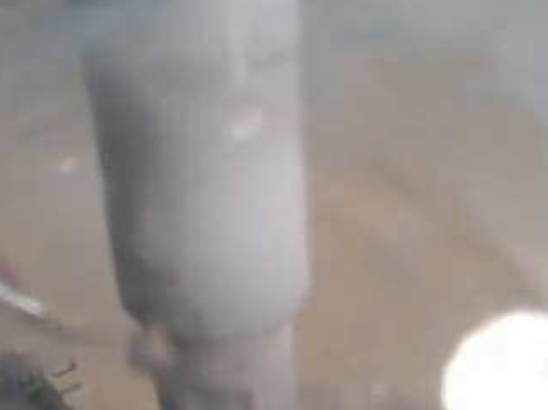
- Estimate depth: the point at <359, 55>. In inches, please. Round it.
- Close to 17 in.
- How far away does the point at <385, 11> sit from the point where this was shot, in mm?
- Roughly 448 mm.
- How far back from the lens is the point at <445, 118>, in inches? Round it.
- I'd estimate 16 in.
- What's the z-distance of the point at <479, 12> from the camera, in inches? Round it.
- Around 18 in.
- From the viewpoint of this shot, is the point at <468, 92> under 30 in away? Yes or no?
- Yes.
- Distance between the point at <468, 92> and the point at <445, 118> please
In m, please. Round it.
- Approximately 0.02 m.
